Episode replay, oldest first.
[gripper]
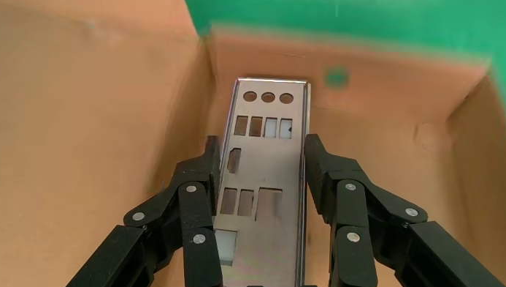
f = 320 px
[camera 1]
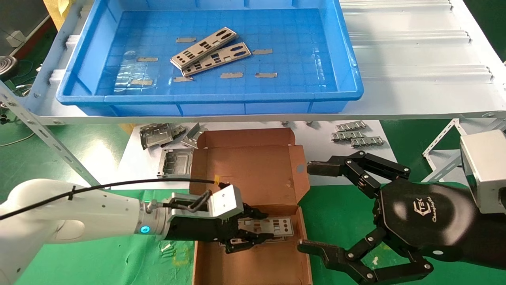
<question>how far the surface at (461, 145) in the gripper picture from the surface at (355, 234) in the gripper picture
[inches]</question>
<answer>~6.9 inches</answer>
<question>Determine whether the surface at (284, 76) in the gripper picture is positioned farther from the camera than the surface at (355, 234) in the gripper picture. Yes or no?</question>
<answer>yes</answer>
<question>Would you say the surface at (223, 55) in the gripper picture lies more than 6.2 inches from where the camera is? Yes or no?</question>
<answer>yes</answer>
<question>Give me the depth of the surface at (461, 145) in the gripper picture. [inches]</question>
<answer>~8.8 inches</answer>
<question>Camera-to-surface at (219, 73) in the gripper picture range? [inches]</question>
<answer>~9.3 inches</answer>
